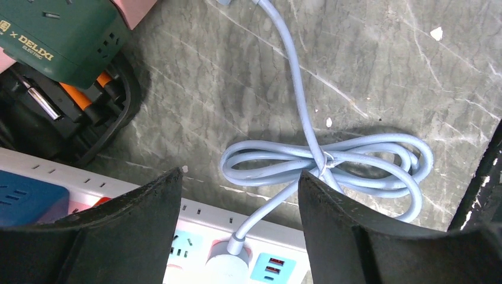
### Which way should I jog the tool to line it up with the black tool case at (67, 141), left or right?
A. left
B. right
A.

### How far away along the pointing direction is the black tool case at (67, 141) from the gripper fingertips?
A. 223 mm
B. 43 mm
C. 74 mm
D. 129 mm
C.

